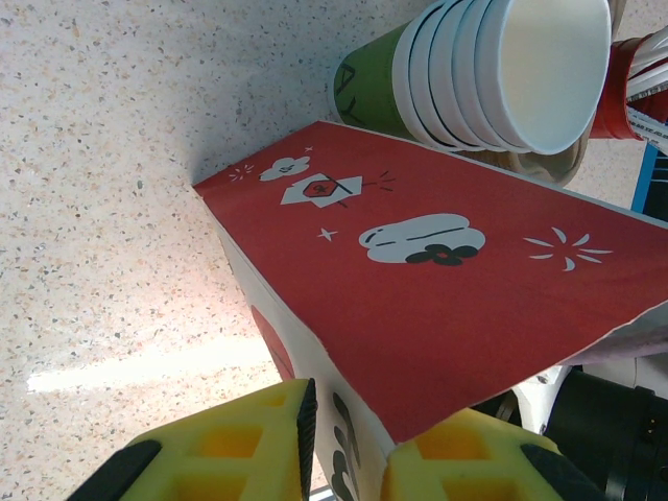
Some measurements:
Q1. Relative to my gripper, is the cup near (541, 49) on the left or the right?
A1. right

Q2. How far is it, along the gripper's heading, from the fingertips to the cup near (541, 49)? (in cm) Just the number.
A2. 17.4

Q3. Measure how far the cup near (541, 49) sits above or below the gripper's centerline in the wrist view. (in cm)
A3. up by 7.1

